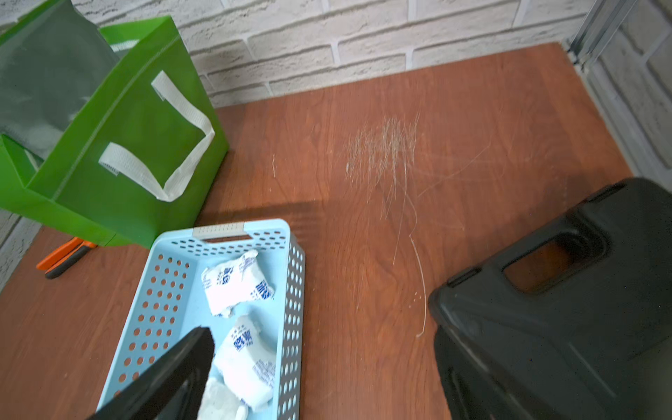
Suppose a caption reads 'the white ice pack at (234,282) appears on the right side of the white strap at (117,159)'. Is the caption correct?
Yes
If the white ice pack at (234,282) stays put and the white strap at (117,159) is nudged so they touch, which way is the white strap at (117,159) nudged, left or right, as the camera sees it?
Right
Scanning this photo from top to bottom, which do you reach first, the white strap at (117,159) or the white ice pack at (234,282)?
The white strap
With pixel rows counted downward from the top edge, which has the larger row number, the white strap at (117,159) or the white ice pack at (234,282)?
The white ice pack
